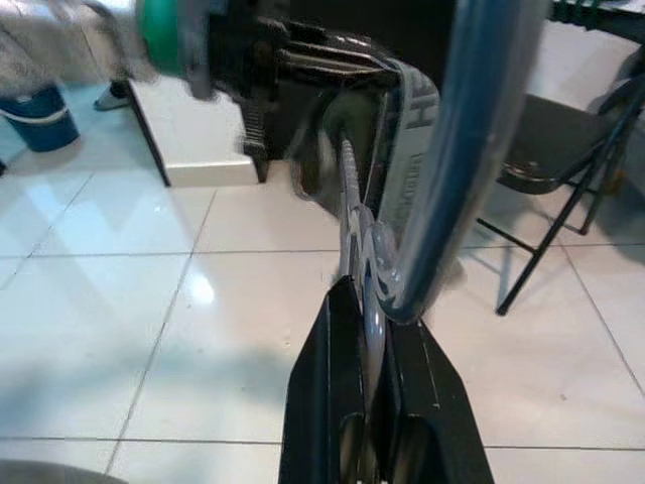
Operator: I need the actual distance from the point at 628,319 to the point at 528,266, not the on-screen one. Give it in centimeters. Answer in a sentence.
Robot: My estimate is 24.1 cm.
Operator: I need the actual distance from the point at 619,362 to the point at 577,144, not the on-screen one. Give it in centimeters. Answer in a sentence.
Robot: My estimate is 45.1 cm.
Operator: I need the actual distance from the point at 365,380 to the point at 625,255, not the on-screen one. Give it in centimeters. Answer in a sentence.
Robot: My estimate is 116.9 cm.
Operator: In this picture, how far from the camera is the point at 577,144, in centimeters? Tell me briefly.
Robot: Estimated at 83.7 cm.
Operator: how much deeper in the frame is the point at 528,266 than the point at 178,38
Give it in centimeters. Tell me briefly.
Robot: Roughly 69.0 cm.
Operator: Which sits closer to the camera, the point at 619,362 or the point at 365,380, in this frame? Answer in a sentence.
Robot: Pretty sure it's the point at 365,380.
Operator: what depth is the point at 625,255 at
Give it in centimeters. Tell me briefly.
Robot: Roughly 98.9 cm from the viewpoint.
